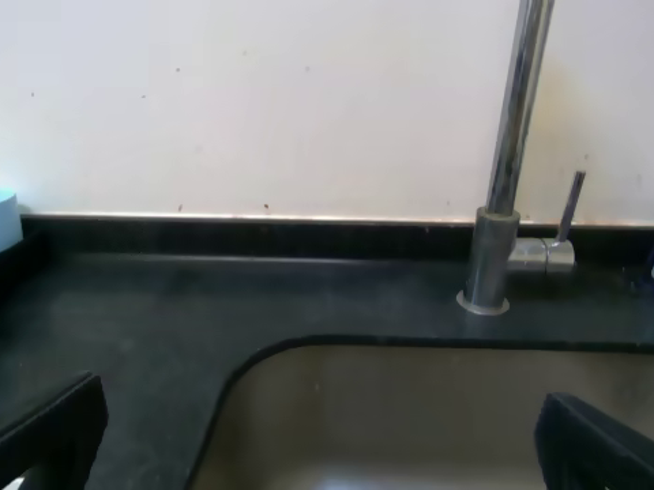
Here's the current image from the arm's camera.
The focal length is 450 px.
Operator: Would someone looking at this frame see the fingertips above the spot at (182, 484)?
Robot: Yes.
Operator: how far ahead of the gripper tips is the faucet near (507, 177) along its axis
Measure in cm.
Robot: Approx. 29.3 centimeters.
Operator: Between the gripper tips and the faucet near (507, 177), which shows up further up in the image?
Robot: In the image, the faucet near (507, 177) appears further up.
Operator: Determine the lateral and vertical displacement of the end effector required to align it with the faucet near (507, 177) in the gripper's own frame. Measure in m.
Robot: Move 0.152 meters right and 0.048 meters down.
